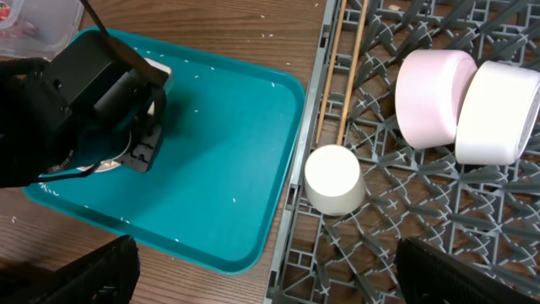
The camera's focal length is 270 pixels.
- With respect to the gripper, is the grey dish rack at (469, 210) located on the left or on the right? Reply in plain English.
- Horizontally, the grey dish rack is offset from the gripper to the right.
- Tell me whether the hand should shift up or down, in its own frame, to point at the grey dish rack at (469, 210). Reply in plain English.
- For pointing at the grey dish rack at (469, 210), the required vertical shift in the tool frame is down.
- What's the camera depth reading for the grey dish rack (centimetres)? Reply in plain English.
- The camera's distance to the grey dish rack comes out to 35 centimeters.
